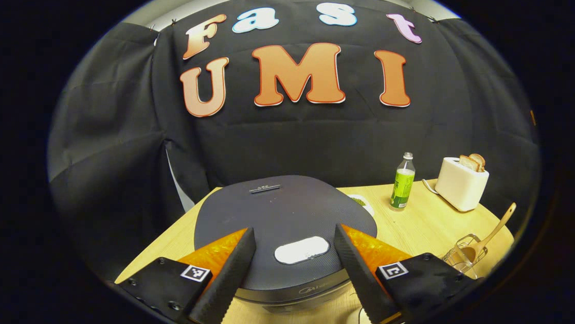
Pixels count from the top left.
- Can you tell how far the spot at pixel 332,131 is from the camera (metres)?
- About 0.644m
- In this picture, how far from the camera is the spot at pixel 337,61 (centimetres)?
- About 53.6cm
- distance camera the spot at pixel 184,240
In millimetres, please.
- About 370mm
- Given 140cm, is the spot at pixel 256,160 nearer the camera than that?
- Yes
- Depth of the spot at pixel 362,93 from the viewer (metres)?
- About 0.567m
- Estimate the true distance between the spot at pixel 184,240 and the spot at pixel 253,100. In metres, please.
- About 0.656m
